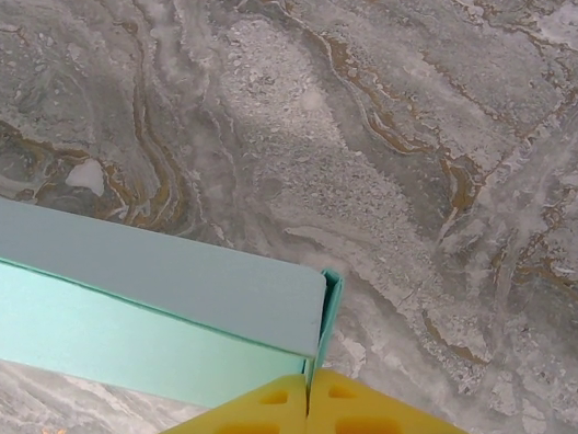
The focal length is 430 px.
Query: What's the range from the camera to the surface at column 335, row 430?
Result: Close to 6.7 cm.
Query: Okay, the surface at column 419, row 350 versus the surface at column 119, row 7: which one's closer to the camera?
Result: It looks like the surface at column 419, row 350 is nearer.
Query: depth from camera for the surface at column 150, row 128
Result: 23.7 cm or so.
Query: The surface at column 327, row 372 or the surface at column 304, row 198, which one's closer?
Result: The surface at column 327, row 372 is nearer the lens.
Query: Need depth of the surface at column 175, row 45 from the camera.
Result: It's about 24.8 cm away.
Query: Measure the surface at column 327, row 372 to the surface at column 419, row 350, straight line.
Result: Roughly 13.4 cm.
